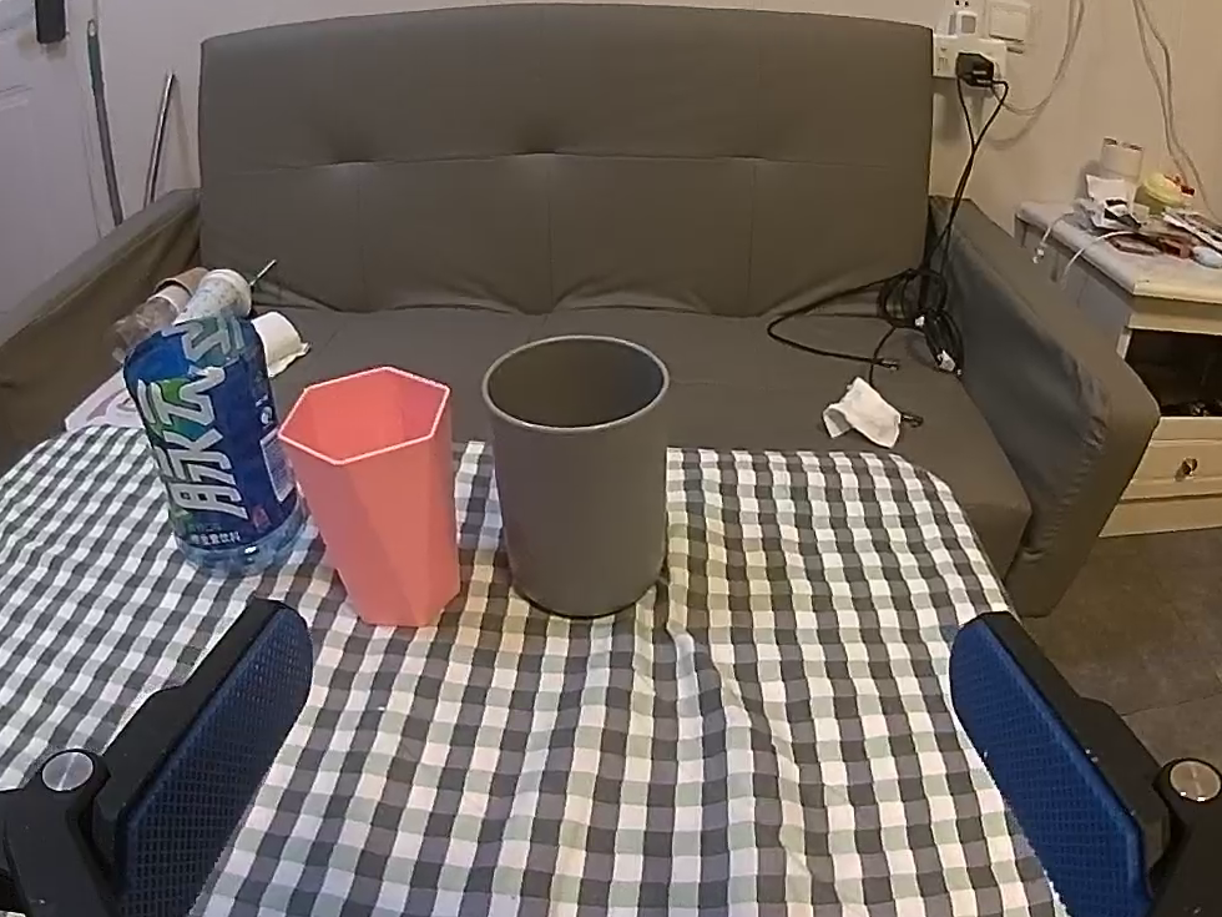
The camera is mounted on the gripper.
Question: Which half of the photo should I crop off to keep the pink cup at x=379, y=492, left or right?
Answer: right

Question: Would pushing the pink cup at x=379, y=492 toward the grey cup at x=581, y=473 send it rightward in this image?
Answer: yes

